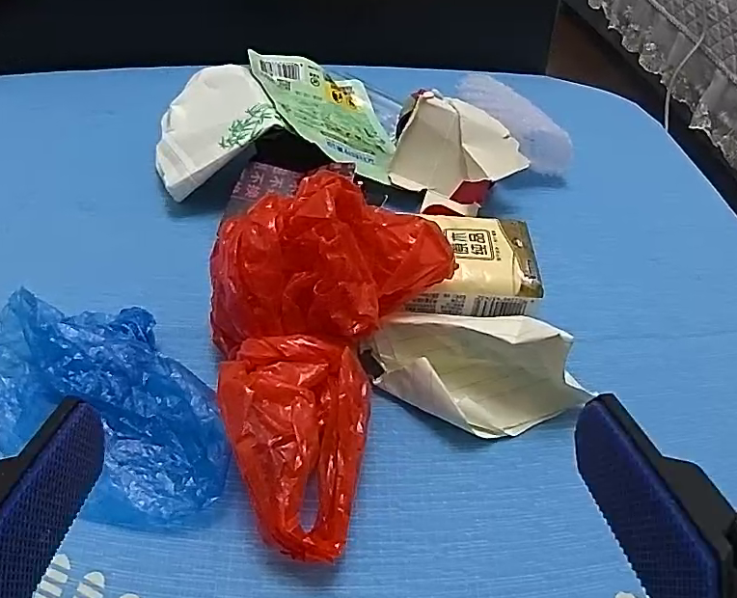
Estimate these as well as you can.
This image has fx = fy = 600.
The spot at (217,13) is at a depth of 44.0 cm.
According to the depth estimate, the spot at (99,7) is 42.7 cm from the camera.
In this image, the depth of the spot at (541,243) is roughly 32.6 cm.
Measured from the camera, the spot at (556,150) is 35.2 cm away.
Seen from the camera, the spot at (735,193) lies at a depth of 94.2 cm.
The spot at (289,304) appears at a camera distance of 21.0 cm.
